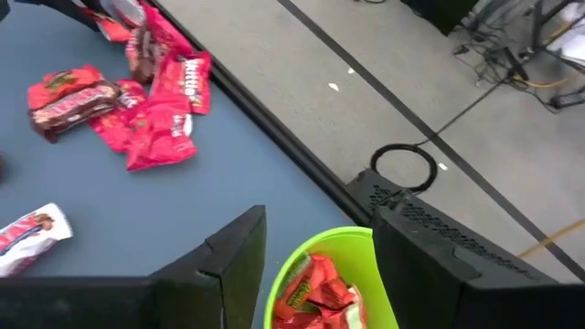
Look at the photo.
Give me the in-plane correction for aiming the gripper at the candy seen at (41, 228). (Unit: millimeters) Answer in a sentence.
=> In its own frame, the gripper should go toward the candy seen at (41, 228) by 233mm left and 85mm down.
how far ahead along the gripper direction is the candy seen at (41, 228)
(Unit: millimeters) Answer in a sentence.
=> Ignoring sideways offset, the candy seen at (41, 228) is ahead of the fingertips along the approach axis by 125mm.
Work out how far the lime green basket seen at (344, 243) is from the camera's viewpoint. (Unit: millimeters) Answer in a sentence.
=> Measured from the camera, the lime green basket seen at (344, 243) is 265mm away.
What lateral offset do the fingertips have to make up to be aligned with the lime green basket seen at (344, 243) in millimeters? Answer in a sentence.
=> The horizontal offset in the image from the tool tip to the lime green basket seen at (344, 243) is 34mm right.
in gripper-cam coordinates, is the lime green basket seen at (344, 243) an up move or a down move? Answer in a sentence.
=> Going by the hand-eye camera, the hand must shift toward the lime green basket seen at (344, 243) down.
